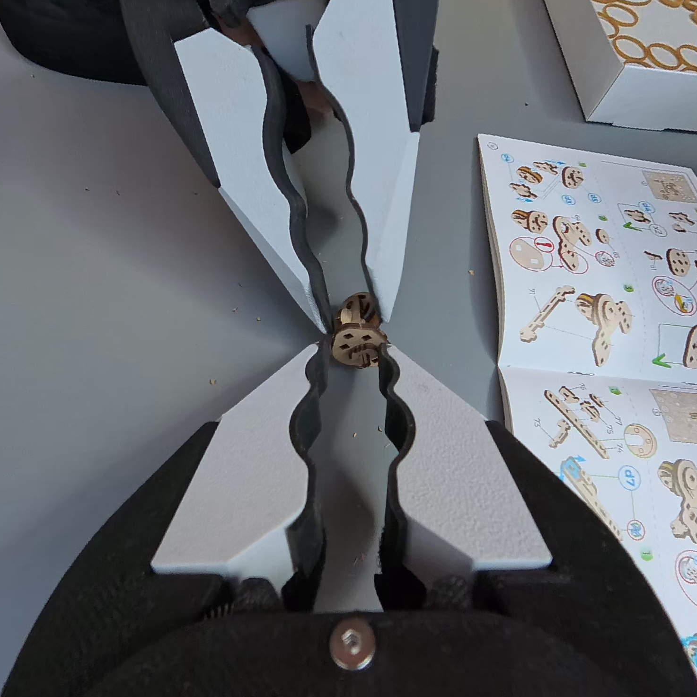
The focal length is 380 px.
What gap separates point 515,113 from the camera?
254 millimetres

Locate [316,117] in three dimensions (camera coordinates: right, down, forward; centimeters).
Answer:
(-1.7, -13.1, 23.2)

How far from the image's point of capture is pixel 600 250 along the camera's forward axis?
0.649 feet

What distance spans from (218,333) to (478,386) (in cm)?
11.8

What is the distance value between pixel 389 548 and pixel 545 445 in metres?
0.077

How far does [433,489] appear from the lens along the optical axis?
0.243ft

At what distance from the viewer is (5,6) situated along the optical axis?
0.712 feet

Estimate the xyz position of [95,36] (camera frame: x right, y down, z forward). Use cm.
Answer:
(-12.8, -15.7, 21.3)

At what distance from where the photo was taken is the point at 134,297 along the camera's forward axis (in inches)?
6.78

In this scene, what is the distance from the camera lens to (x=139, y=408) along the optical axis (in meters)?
0.152

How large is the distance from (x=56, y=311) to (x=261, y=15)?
136mm

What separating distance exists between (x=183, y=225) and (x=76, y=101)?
0.099 metres

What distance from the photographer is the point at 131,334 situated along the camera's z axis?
0.540 feet

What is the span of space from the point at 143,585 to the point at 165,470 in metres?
0.026

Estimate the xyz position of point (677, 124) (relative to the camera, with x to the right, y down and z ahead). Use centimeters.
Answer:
(21.8, -14.5, 25.8)

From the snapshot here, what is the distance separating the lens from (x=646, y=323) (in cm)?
18.1

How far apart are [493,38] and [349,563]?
0.347 metres

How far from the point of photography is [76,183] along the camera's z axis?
0.195 meters

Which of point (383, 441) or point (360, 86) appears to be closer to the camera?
point (360, 86)
